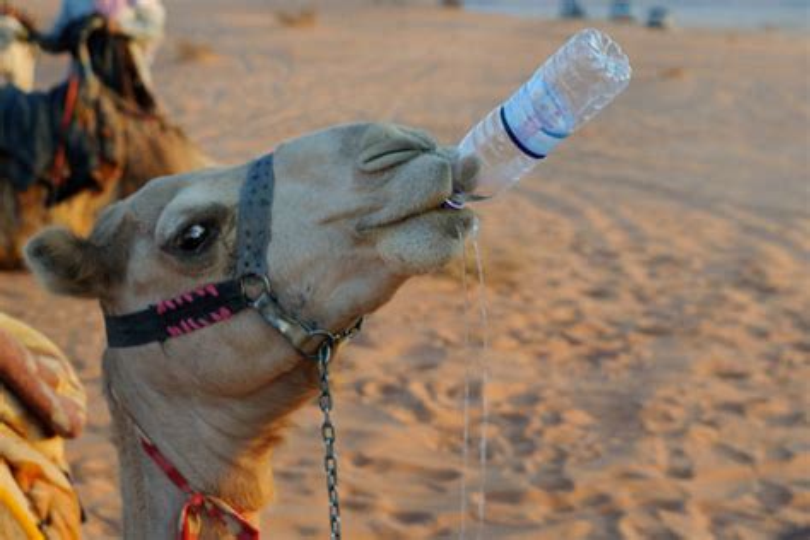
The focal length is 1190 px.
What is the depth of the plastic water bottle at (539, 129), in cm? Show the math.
Edges: (446, 202), (620, 46)
True span: about 37.8 cm
Span in the image = sqrt((620 - 446)^2 + (202 - 46)^2) = 234 px
Distance from the camera = focal length * true span / span in the image = 1190 * 37.8 / 234 = 192.2 cm
